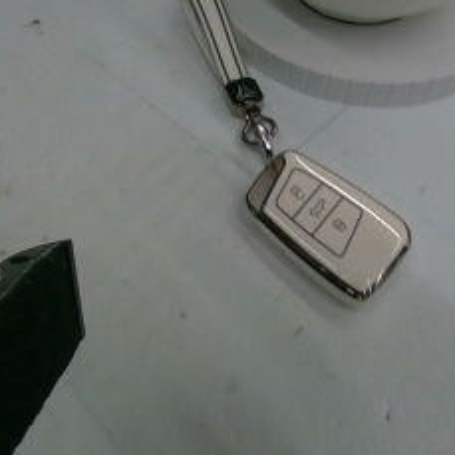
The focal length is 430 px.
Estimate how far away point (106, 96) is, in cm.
21.6
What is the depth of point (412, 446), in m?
0.14
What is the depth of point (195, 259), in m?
0.18
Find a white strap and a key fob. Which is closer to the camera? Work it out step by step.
White strap: at (215, 44), depth ≈ 21.5 cm
Key fob: at (328, 223), depth ≈ 16.6 cm
Depths: 16.6 < 21.5
Closer: key fob
